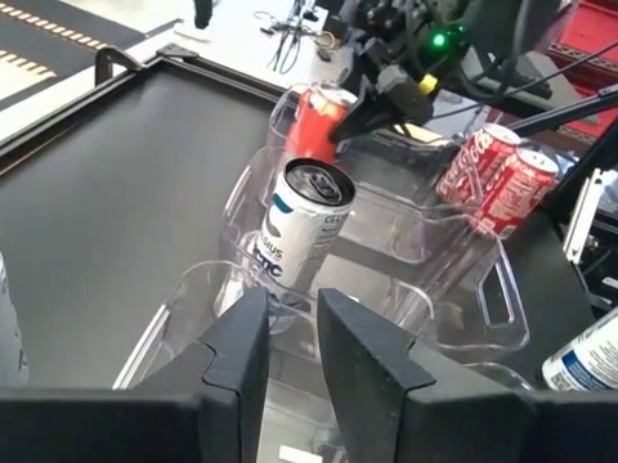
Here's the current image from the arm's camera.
In camera coordinates, the red soda can at pixel (523,180) has a depth of 54.1 centimeters.
For the red soda can at pixel (523,180), the width is 6.6 centimeters.
